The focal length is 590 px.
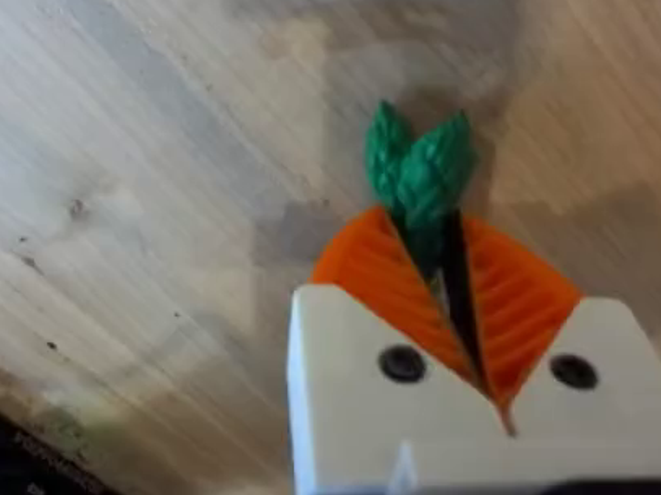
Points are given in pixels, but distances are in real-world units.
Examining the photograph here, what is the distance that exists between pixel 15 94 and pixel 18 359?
0.313 ft

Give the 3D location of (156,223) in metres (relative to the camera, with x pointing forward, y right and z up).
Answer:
(0.188, -0.057, 0.008)

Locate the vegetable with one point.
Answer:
(418, 167)

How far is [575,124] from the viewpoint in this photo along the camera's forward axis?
0.622 ft

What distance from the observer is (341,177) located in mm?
188

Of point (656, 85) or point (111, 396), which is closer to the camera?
point (656, 85)

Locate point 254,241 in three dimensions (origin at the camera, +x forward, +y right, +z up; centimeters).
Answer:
(19.4, -2.5, 0.2)

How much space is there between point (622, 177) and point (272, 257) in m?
0.116

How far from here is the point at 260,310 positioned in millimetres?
204

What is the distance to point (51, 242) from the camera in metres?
0.187

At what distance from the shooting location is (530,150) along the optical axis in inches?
7.53

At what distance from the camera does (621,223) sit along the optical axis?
205 millimetres

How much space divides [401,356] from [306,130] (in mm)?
87

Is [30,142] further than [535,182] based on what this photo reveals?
No

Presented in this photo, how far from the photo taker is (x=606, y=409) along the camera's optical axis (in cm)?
11.3

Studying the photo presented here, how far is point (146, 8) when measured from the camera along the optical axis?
16.1 centimetres

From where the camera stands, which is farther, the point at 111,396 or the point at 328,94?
the point at 111,396

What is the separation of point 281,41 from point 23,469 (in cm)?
18.2
